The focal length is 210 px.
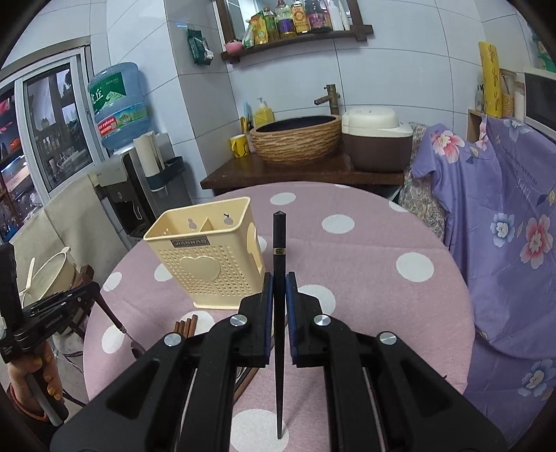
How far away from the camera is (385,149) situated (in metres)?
0.540

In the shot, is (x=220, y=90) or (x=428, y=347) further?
(x=220, y=90)

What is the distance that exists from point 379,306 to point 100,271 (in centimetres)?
120.3

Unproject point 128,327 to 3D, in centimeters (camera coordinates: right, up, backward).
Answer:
(-28.8, -19.6, -29.9)

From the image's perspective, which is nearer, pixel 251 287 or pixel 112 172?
pixel 251 287

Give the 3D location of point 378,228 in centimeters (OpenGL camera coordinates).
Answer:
(20.5, -0.8, -40.6)

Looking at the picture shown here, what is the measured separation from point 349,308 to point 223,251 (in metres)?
0.192

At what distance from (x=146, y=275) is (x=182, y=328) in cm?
20.4

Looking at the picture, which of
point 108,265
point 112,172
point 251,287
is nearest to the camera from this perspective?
point 251,287

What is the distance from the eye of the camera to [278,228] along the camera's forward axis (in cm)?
11.0

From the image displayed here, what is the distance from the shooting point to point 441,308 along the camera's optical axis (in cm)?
22.9

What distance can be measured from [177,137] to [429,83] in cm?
124.3

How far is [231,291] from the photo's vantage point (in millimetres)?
291

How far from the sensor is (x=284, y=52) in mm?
817

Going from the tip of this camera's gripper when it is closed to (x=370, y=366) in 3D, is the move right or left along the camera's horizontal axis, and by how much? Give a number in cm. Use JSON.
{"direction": "right", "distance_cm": 3.1}

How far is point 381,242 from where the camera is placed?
372 mm

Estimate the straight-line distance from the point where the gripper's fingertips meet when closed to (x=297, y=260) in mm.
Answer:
256

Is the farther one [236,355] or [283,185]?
[283,185]

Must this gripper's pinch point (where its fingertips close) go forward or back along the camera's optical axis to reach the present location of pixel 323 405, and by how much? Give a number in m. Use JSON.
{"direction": "forward", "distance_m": 0.045}

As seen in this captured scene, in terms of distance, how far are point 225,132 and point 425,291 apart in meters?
1.079

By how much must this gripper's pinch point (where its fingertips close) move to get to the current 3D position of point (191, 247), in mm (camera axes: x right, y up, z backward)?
(-106, 9, -111)

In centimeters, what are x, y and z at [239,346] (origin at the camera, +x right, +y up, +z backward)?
(-1.4, -4.3, -6.6)

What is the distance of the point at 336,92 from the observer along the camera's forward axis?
879mm

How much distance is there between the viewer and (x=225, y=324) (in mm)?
73

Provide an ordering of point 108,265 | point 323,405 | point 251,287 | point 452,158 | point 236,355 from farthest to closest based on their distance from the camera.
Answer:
point 108,265, point 452,158, point 251,287, point 323,405, point 236,355

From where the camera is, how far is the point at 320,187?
1.959ft

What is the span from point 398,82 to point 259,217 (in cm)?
93.5
